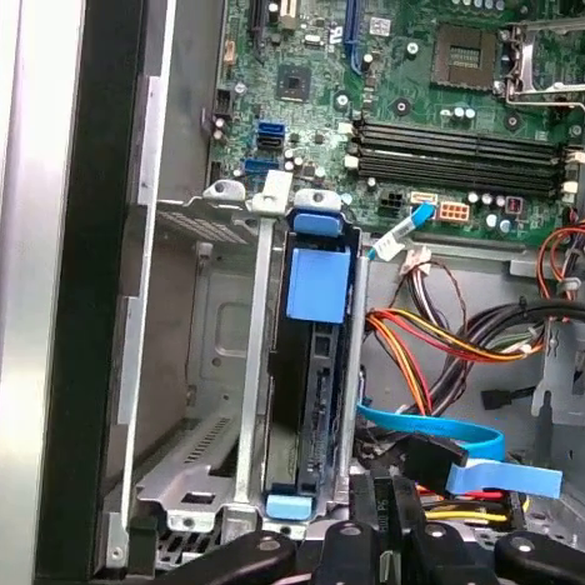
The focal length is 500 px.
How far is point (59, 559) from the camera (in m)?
0.164
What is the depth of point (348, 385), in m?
0.195
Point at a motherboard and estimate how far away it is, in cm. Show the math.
Position in the image: (373, 99)
Endpoints: (214, 122), (584, 122)
Size in the image = 584 - 214 = 370 px
Actual size ≈ 24.2 cm
Distance from the camera = focal length · actual size / size in the image = 500 · 24.2 / 370 = 32.7 cm
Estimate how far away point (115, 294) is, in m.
0.165
